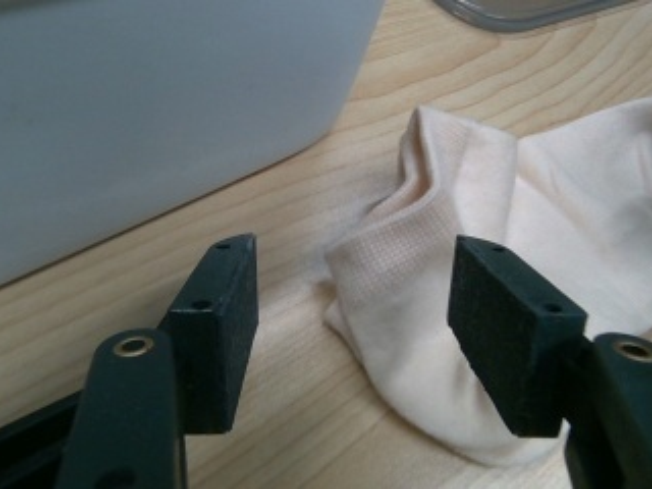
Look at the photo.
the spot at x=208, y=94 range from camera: 10.1 centimeters.
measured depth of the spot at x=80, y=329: 11.2 centimeters.
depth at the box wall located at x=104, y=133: 9.0 centimeters.
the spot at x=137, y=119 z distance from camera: 9.3 centimeters.
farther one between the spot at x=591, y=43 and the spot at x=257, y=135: The spot at x=591, y=43.
